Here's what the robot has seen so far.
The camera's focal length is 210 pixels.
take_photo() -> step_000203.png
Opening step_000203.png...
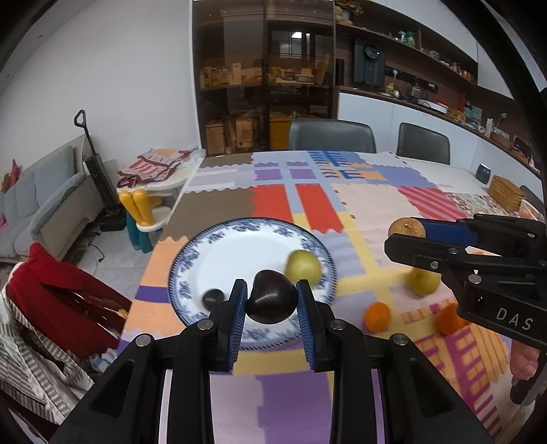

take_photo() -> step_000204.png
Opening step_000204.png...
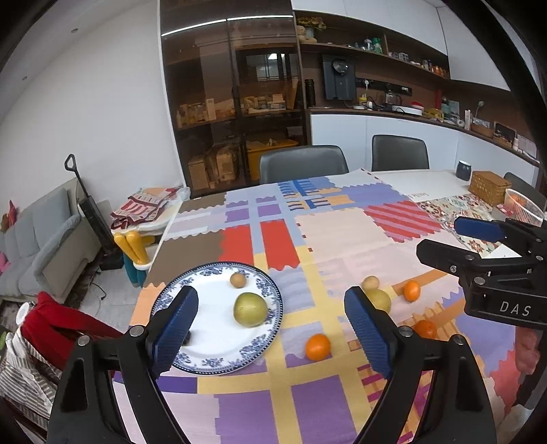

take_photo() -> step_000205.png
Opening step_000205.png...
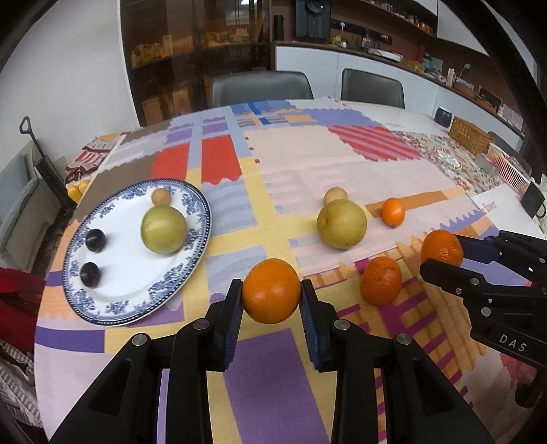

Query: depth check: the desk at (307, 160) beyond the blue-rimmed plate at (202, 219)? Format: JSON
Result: {"value": true}
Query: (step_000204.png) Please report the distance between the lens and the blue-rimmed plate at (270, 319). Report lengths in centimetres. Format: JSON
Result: {"value_cm": 28.2}
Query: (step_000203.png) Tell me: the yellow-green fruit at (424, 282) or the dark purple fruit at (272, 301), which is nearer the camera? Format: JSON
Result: {"value": "dark purple fruit"}
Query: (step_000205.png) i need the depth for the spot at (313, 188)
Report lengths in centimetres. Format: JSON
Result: {"value_cm": 27.4}
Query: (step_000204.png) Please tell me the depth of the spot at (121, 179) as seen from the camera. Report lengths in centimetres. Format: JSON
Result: {"value_cm": 143.9}
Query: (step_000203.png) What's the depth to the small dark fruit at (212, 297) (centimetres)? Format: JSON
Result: {"value_cm": 22.0}
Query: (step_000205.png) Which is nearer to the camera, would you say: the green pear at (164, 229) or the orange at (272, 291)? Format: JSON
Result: {"value": "orange"}
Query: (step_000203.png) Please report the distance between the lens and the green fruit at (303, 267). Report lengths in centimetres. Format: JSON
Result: {"value_cm": 22.7}
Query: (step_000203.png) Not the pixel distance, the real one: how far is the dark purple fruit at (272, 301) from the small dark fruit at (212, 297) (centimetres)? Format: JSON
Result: {"value_cm": 13.8}
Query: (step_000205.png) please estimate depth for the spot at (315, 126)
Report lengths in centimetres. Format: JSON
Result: {"value_cm": 43.2}
